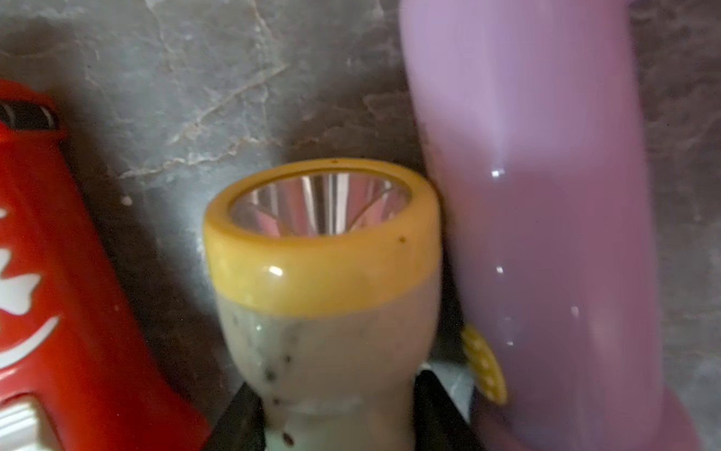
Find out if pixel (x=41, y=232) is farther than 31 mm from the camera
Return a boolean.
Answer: True
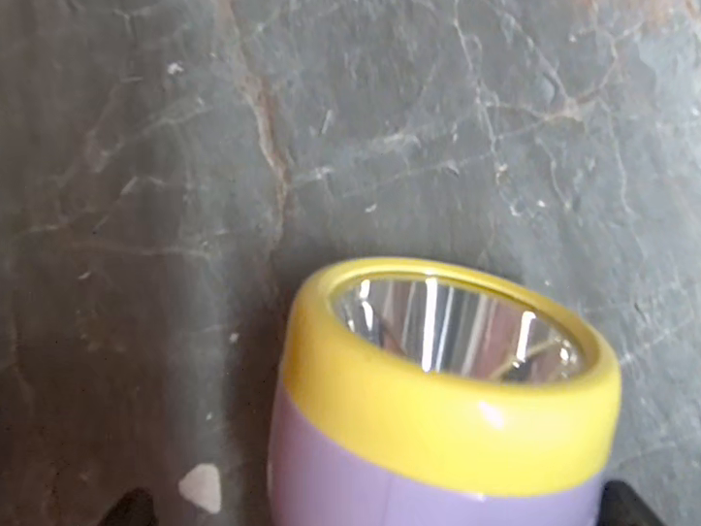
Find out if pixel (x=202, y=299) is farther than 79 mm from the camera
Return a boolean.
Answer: True
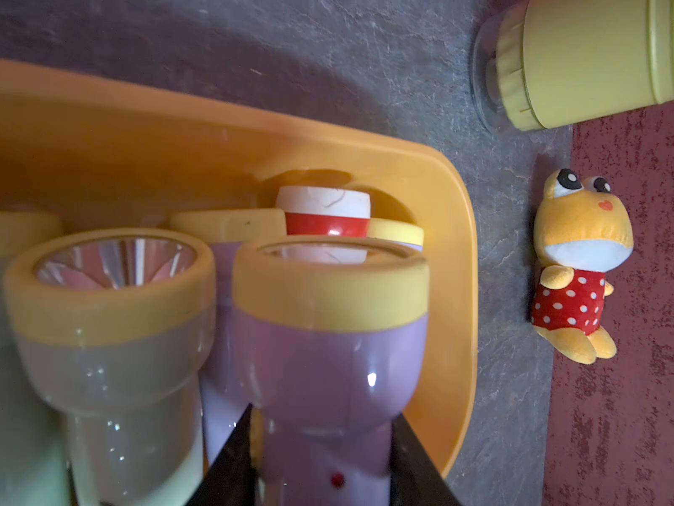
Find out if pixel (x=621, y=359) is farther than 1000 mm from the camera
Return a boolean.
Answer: False
